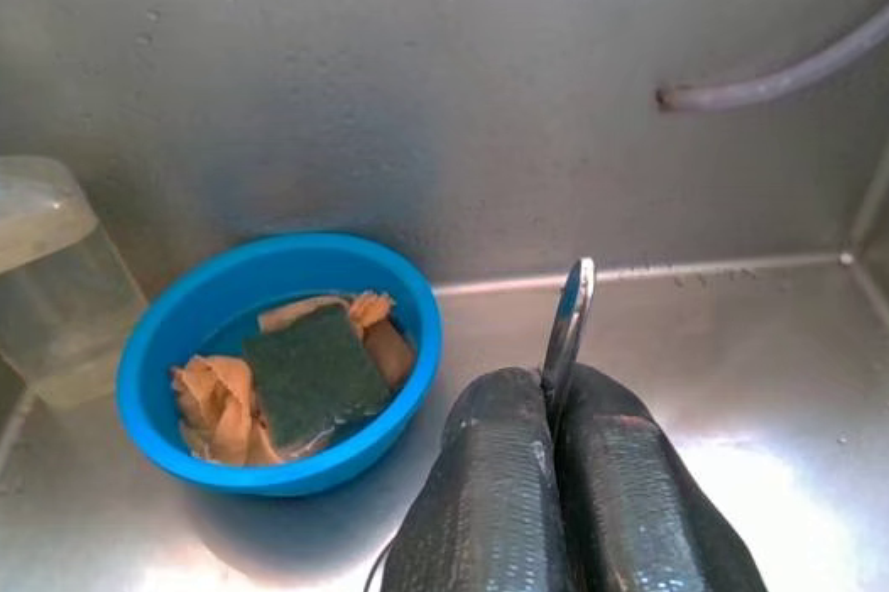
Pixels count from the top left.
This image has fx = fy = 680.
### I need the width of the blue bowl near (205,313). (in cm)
16.3 cm or so.

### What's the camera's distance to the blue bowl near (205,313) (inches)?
Roughly 15.1 in.

